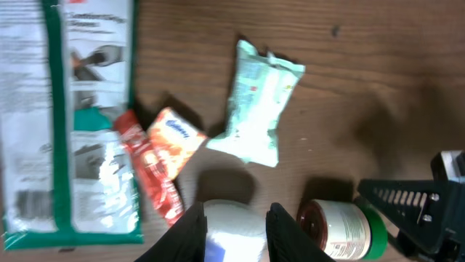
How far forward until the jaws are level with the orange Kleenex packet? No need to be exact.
about 0.15m
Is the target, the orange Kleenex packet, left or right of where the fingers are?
left
